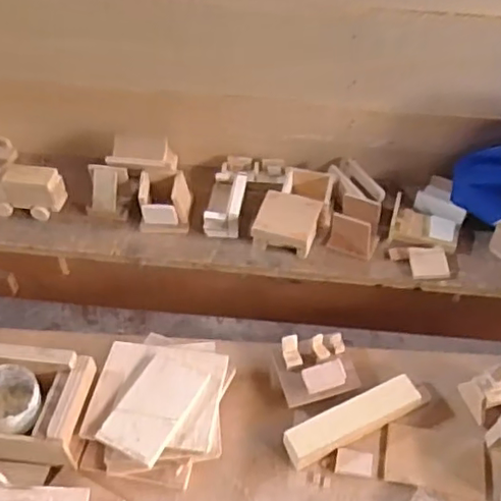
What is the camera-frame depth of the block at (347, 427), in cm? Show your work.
Opposite edges: (287, 453), (418, 387)
Physical size across the line of sight ≈ 17.4 cm
Apparent size = √((418 − 287)² + (453 − 387)²) = 147 px
Focal length ≈ 600 px
Distance from the camera = focal length × physical size ÷ apparent size = 600 × 17.4 ÷ 147 = 71.0 cm
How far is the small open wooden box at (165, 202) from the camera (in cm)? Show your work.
Opposite edges: (171, 171), (171, 233)
Physical size across the line of sight ≈ 9.3 cm
Apparent size = 233 − 171 = 62 px
Distance from the camera = focal length × physical size ÷ apparent size = 600 × 9.3 ÷ 62 = 90.0 cm
